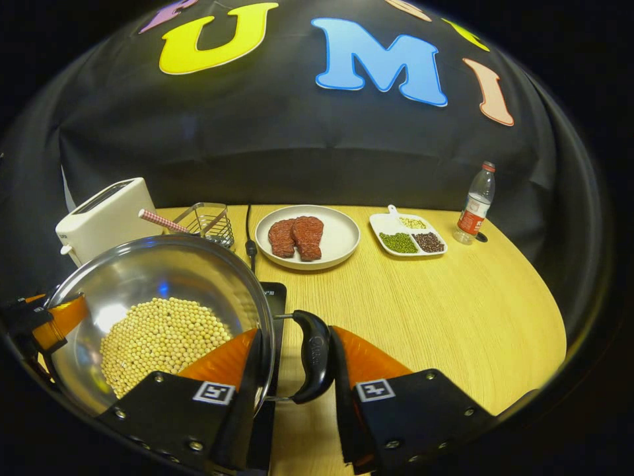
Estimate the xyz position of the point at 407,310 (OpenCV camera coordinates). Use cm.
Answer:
(14.1, 12.3, 28.8)

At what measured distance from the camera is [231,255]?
166mm

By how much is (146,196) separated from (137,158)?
0.254m

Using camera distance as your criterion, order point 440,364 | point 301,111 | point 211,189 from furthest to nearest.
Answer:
point 211,189 > point 301,111 > point 440,364

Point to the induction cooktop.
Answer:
[272, 298]

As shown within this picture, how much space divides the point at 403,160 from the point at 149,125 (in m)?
0.692

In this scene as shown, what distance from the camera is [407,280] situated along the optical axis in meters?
0.343

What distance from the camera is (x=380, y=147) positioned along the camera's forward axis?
0.462m

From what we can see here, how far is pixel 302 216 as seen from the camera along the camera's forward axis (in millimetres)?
440

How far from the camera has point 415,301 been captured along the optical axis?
0.990ft

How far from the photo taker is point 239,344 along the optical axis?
0.102 metres

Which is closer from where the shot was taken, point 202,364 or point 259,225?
point 202,364

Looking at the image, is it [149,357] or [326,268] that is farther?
[326,268]

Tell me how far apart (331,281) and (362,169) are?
32.6 centimetres

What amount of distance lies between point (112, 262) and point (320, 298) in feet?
0.965

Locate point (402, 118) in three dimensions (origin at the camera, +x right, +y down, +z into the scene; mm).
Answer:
(219, -330, 414)

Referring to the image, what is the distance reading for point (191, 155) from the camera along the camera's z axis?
1.446ft

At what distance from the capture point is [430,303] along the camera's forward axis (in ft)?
0.972
